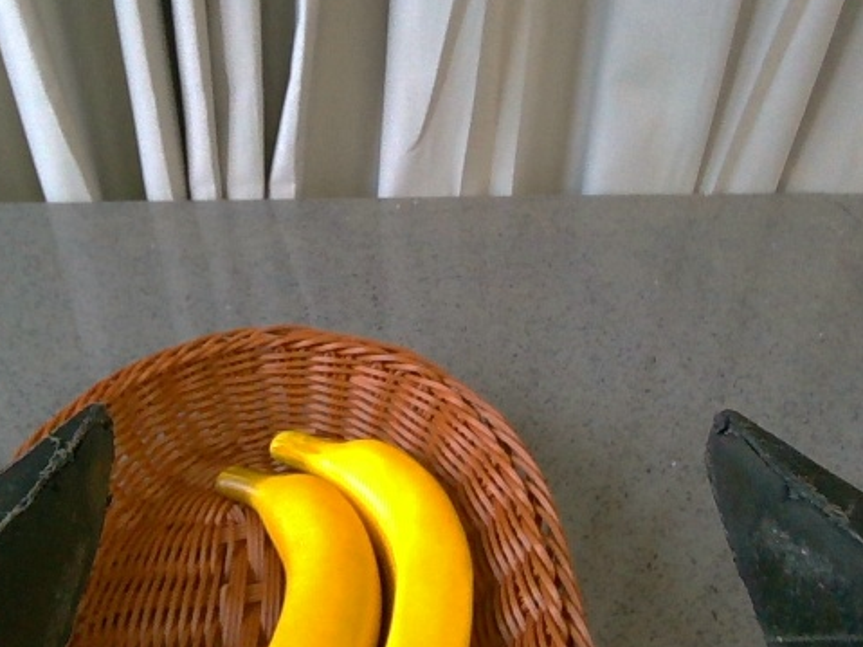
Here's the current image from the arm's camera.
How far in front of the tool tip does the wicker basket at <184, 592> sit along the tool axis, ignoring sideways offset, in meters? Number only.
0.129
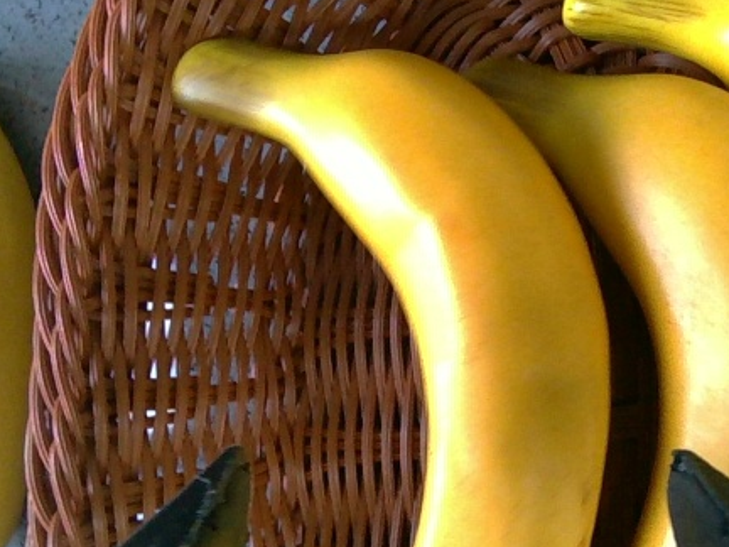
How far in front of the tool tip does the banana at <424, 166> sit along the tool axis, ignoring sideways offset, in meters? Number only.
0.039
